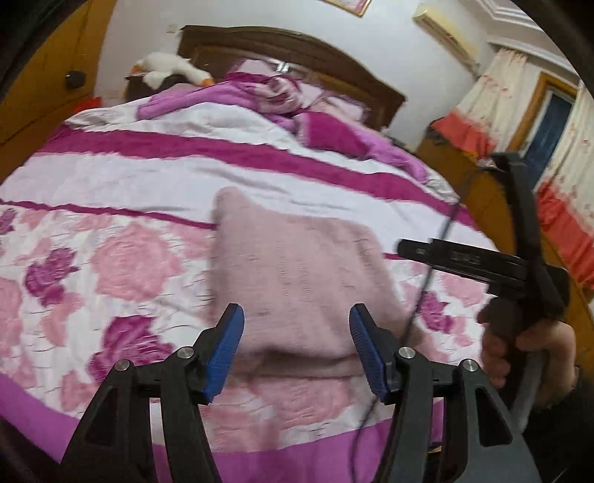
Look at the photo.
- Depth comparison between the spot at pixel column 359, row 397 and the spot at pixel column 379, row 289: which is farther?
- the spot at pixel column 379, row 289
- If I'm looking through this camera, how far away is the spot at pixel column 340, row 230 (inches)?
- approx. 12.3 inches
- Which is farther from the spot the photo was taken from, the spot at pixel column 251, row 243 or the spot at pixel column 313, row 169?
- the spot at pixel column 313, row 169
- So how far away from us is the spot at pixel column 318, row 87 in this picture (inches)?
- approx. 57.4 inches
- Find the depth of the spot at pixel column 375, row 63. (Unit: inches)
- approx. 56.7 inches
- How far from the spot at pixel column 340, row 230 is the spot at pixel column 318, row 87 (inches)?
- approx. 66.3 inches
